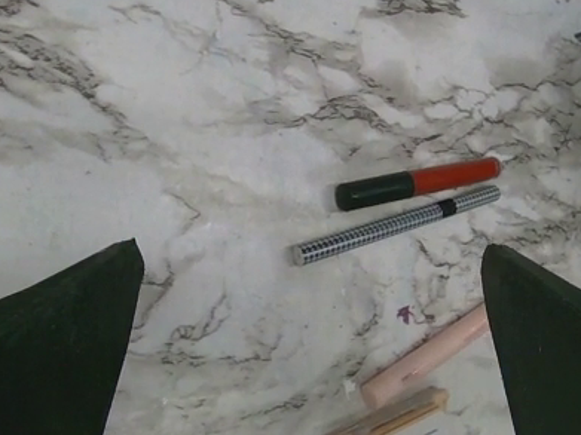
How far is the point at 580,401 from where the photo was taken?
89mm

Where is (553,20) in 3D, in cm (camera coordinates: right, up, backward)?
(17.1, 12.8, -35.8)

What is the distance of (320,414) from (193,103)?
14.8 cm

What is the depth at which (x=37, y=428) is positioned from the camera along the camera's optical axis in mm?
104

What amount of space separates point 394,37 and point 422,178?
75 millimetres

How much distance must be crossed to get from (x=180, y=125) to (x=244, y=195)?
0.040m

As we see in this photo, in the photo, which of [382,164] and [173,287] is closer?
[173,287]

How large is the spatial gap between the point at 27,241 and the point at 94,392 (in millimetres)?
104

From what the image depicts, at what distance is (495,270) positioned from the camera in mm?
136

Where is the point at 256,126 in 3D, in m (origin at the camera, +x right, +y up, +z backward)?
(-0.015, 0.040, -0.255)

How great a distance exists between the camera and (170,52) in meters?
0.237

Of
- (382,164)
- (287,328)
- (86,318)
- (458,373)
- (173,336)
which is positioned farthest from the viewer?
(458,373)

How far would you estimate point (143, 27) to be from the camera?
23.2cm

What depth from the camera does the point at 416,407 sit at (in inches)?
11.10

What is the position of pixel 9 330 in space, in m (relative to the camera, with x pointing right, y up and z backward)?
(-0.043, -0.017, -0.095)

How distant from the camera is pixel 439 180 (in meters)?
0.291

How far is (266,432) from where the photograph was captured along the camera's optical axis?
0.254 metres

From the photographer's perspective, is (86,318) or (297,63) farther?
(297,63)

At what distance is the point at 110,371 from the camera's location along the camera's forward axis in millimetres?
135

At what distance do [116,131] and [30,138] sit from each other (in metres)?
0.030

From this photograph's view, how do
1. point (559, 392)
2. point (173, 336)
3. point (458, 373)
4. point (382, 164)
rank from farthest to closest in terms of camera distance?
point (458, 373)
point (382, 164)
point (173, 336)
point (559, 392)

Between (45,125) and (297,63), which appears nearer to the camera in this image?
(45,125)

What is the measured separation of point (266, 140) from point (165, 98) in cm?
4.7
